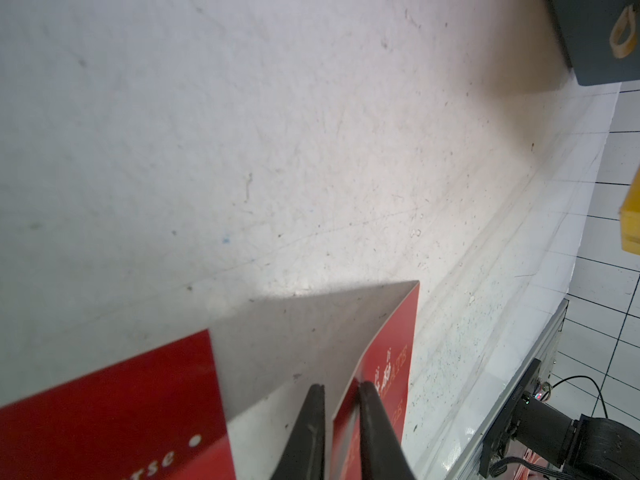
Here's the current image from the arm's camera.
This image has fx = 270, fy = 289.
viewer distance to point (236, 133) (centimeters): 7
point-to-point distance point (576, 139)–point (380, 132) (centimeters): 34
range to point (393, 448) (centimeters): 7
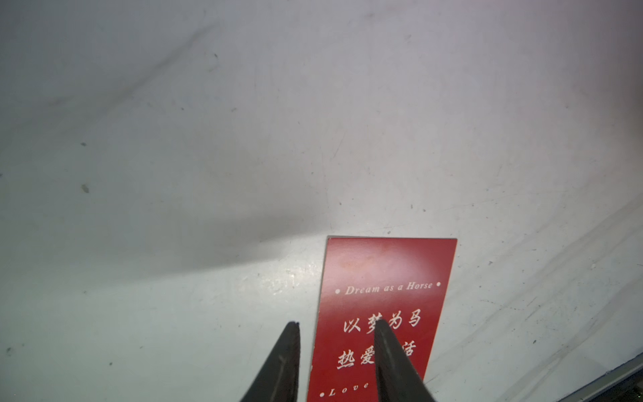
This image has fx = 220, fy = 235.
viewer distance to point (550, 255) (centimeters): 20
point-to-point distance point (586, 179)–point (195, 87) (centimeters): 29
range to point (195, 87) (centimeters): 9
